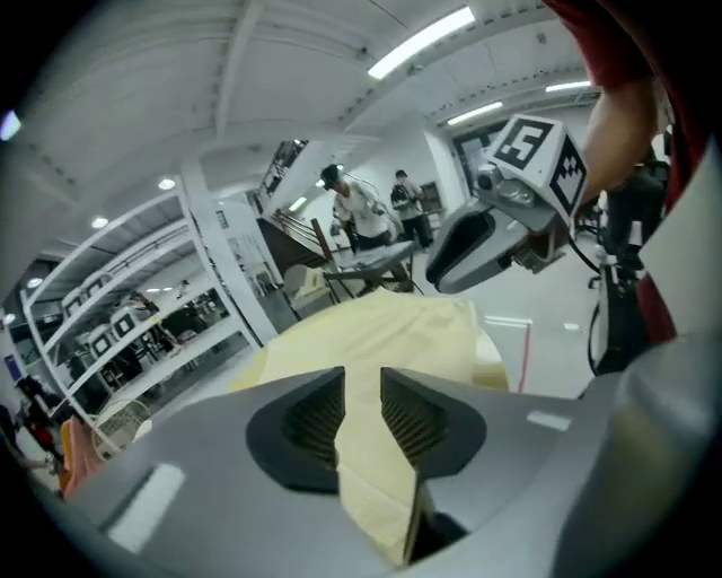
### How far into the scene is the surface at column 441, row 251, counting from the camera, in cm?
17.7 centimeters

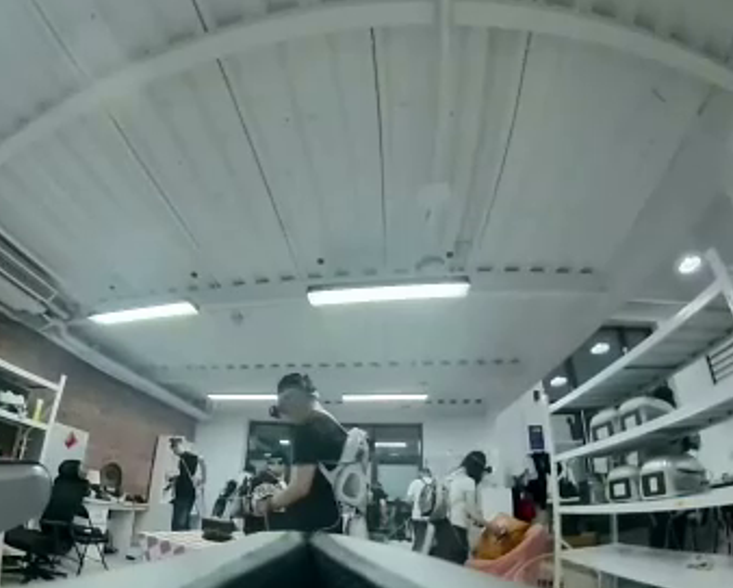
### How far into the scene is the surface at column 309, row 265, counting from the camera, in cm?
272.2 centimeters

